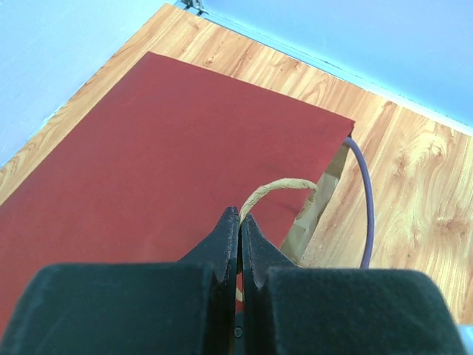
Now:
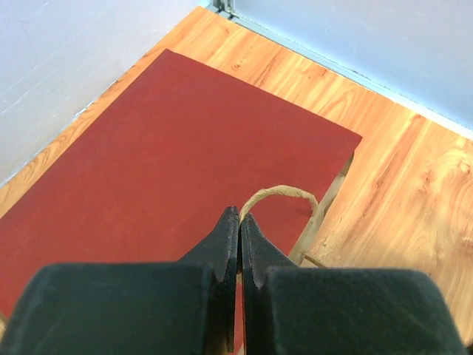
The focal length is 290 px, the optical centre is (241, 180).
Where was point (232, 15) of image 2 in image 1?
[201, 11]
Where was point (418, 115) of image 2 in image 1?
[389, 102]
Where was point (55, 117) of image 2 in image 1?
[21, 124]
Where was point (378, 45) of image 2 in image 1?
[347, 35]
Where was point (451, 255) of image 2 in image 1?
[427, 235]
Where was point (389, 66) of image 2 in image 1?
[359, 55]
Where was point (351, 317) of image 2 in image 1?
on the gripper
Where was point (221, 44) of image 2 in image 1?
[191, 41]
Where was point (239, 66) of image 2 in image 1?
[210, 62]
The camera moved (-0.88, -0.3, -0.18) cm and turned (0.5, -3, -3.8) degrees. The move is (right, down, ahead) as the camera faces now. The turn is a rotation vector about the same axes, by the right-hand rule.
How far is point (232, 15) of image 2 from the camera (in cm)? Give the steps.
Match in image 1: (201, 11)
Lens distortion: small
Without the rotation = (201, 11) rotated by (-0.5, 3, 3.8) degrees = (228, 13)
Parallax in x = 228 - 232 = -4 px, too small to triangulate
Estimated depth: about 59.0 cm
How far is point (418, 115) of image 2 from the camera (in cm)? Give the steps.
Match in image 1: (389, 102)
Lens distortion: small
Without the rotation = (389, 102) rotated by (-0.5, 3, 3.8) degrees = (413, 113)
Parallax in x = 413 - 418 = -5 px, too small to triangulate
Estimated depth: about 45.5 cm
